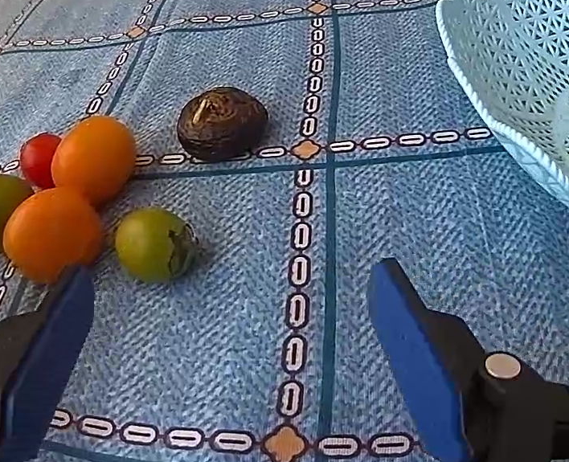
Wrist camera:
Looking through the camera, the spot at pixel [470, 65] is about 181 millimetres away.
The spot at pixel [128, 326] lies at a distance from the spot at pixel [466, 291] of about 122 millimetres.
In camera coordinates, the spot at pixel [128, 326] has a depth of 176 millimetres.
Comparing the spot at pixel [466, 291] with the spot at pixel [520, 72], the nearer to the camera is the spot at pixel [466, 291].
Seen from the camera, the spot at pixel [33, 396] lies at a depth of 77 millimetres.
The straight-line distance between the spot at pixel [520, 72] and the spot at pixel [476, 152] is 49 millimetres.
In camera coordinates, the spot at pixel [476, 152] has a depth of 203 millimetres.
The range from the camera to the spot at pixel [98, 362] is 167 millimetres.
